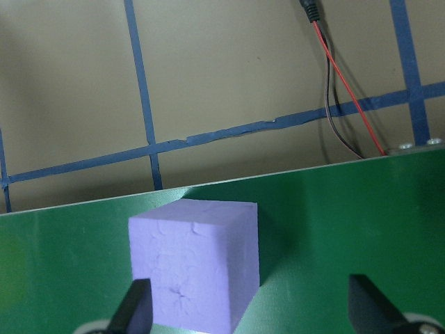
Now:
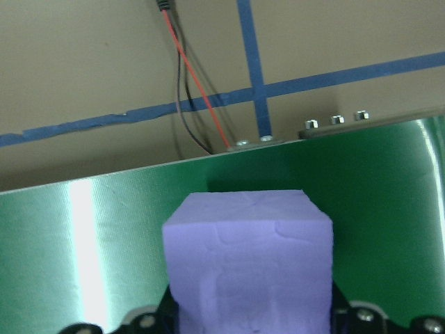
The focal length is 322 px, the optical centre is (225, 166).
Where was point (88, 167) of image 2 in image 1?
[240, 169]
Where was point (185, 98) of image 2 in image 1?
[333, 103]
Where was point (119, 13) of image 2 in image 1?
[271, 29]
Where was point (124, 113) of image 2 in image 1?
[273, 120]
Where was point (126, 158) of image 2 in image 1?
[274, 162]
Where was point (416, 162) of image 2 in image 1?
out of view
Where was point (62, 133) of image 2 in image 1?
[218, 139]
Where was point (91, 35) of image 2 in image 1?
[245, 51]
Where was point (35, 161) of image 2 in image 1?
[195, 163]
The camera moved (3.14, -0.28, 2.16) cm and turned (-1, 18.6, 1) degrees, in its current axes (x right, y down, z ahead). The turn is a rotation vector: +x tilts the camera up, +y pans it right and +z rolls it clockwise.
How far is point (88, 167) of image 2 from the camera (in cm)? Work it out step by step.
Same point in image 1: (240, 169)
Lens distortion: small
Without the rotation = (240, 169) rotated by (1, -18.6, -1) degrees = (133, 164)
Parallax in x = 133 - 88 = 45 px
Pixels from centre = 133 - 225 = -92 px
Depth = (focal length * move right - pixels from centre * move ahead) / parallax = (322 * 3.14 - (-92) * 2.16) / 45 = (1011.08 - (-198.72)) / 45 = 1209.8 / 45 = 26.9 cm
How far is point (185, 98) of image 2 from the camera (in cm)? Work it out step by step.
Same point in image 1: (333, 103)
Lens distortion: small
Without the rotation = (333, 103) rotated by (1, -18.6, -1) degrees = (224, 100)
Parallax in x = 224 - 185 = 39 px
Pixels from centre = 224 - 225 = -1 px
Depth = (focal length * move right - pixels from centre * move ahead) / parallax = (322 * 3.14 - (-1) * 2.16) / 39 = (1011.08 - (-2.16)) / 39 = 1013.24 / 39 = 26.0 cm
